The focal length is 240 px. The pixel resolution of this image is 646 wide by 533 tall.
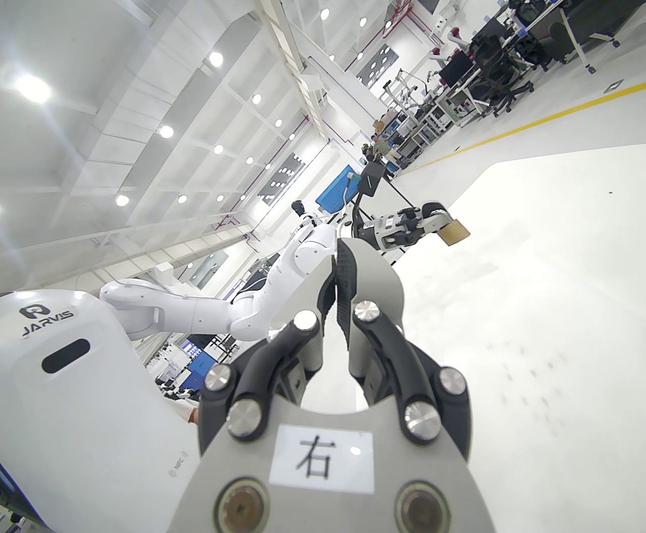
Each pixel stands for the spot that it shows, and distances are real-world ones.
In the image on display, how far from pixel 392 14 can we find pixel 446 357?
742.9cm

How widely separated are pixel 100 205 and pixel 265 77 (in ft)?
11.19

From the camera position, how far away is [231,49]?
126.65 inches

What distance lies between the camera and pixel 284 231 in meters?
5.98

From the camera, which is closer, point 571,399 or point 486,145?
point 571,399

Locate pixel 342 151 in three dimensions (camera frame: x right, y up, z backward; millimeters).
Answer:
(404, 2414, -6060)

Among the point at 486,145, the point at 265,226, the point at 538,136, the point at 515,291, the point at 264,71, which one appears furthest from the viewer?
the point at 265,226

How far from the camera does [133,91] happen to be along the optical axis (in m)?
2.56

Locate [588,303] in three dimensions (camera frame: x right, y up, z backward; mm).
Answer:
(265, -57, -231)

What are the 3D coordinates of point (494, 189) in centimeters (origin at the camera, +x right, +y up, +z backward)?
(38.6, 13.5, -55.2)

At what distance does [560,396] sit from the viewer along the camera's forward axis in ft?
0.65

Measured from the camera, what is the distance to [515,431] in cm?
20.7

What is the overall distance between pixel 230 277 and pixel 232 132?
3.18 m

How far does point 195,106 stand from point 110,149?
1.28m

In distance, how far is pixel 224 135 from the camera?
4.47 m

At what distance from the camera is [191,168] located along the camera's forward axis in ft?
14.15

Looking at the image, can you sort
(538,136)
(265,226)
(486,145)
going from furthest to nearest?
(265,226), (486,145), (538,136)

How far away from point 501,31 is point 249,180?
17.451 feet

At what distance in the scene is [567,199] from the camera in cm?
34.9

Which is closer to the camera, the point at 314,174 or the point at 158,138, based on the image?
the point at 158,138

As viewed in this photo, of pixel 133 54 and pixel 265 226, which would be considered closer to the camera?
pixel 133 54

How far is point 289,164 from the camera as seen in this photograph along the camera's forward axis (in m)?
6.11

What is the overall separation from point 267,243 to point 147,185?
9.111 feet
